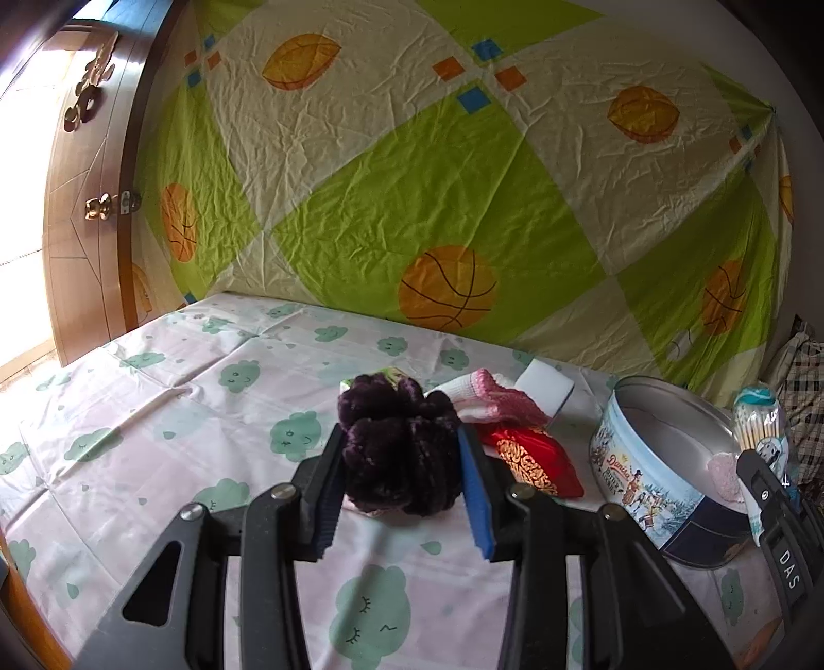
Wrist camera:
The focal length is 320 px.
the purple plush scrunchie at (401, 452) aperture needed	39 mm.
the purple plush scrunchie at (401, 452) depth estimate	104 mm.
